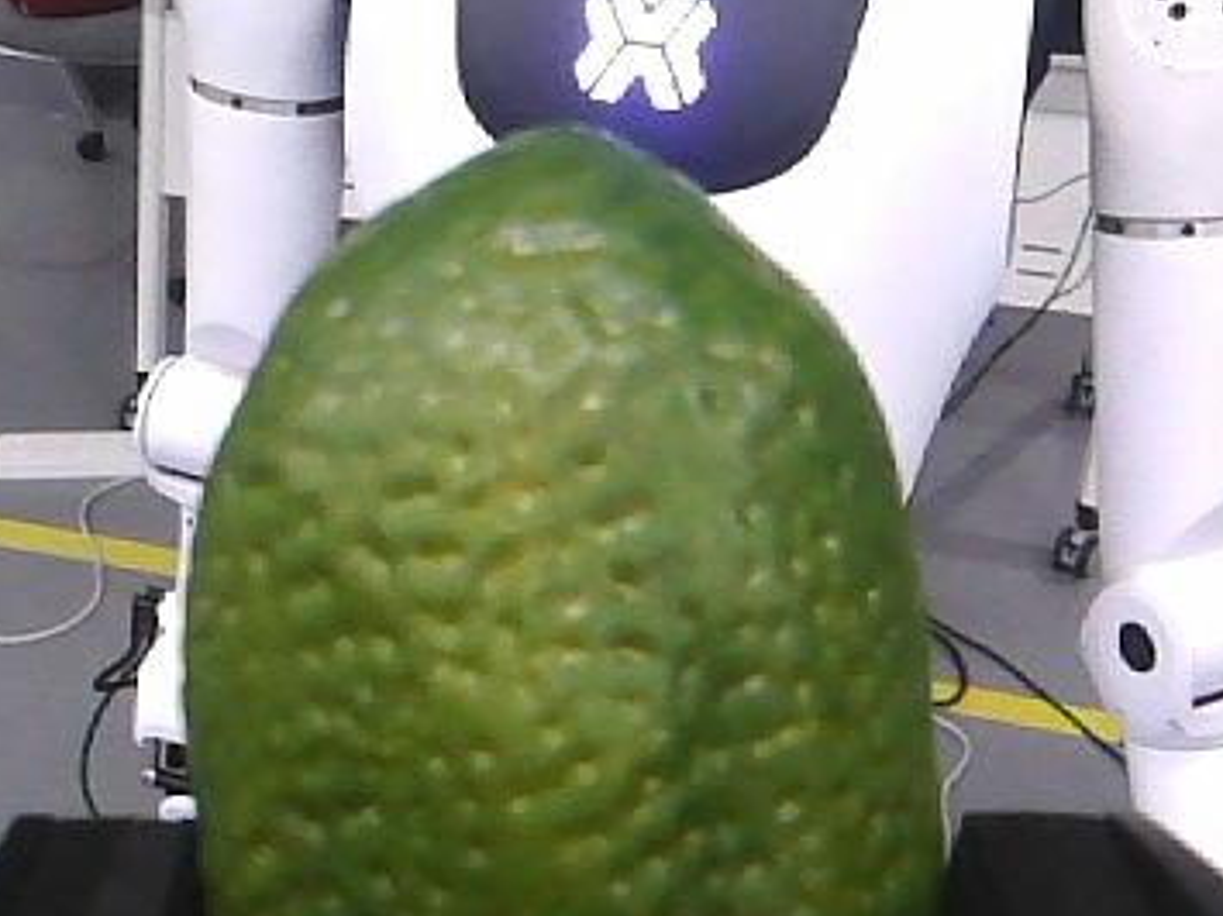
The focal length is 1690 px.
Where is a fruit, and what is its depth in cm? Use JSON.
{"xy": [559, 666], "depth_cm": 10.3}
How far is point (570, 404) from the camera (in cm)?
10.5
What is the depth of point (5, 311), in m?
2.950
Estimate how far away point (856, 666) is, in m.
0.110
